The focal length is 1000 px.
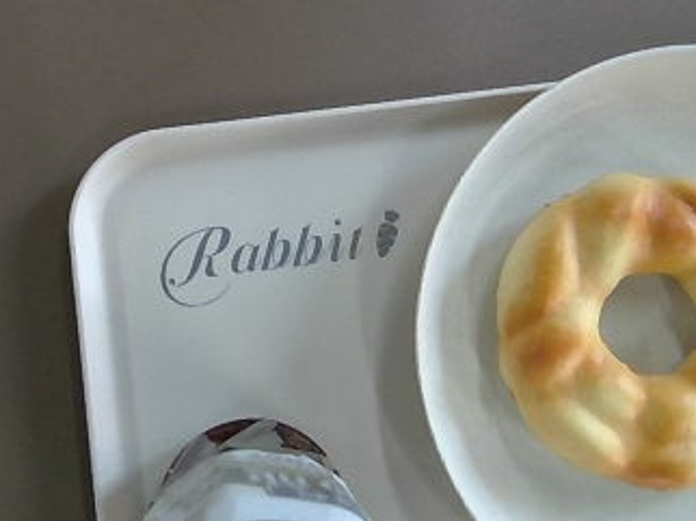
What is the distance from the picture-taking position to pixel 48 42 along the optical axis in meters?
0.359

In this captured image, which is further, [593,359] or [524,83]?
[524,83]

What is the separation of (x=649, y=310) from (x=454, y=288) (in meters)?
0.070

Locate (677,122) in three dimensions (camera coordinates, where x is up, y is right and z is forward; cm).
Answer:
(5.0, 11.7, 36.9)

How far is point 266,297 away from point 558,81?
134 millimetres

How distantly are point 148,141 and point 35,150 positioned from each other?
0.043 meters

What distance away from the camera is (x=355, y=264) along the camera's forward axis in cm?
36.2

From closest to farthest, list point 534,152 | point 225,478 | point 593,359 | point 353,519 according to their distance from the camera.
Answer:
point 353,519
point 225,478
point 593,359
point 534,152

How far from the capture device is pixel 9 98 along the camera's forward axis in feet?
1.168

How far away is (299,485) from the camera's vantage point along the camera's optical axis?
23.7 cm

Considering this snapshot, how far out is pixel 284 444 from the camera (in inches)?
12.70

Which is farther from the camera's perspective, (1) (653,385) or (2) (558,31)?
(2) (558,31)

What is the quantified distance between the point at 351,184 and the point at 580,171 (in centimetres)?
8.1

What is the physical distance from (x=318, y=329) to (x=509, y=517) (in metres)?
0.090

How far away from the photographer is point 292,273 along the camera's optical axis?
360mm

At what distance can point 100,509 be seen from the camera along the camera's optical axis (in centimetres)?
34.2

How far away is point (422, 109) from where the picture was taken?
36.7 centimetres

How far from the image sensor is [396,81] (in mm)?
371

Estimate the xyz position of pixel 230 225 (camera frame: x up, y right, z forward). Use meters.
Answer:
(0.013, -0.043, 0.359)

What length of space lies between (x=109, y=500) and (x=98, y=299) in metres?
0.070

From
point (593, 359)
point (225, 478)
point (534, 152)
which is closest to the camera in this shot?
point (225, 478)

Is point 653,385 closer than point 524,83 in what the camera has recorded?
Yes

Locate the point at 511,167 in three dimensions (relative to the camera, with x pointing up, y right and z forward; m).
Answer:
(0.033, 0.057, 0.359)
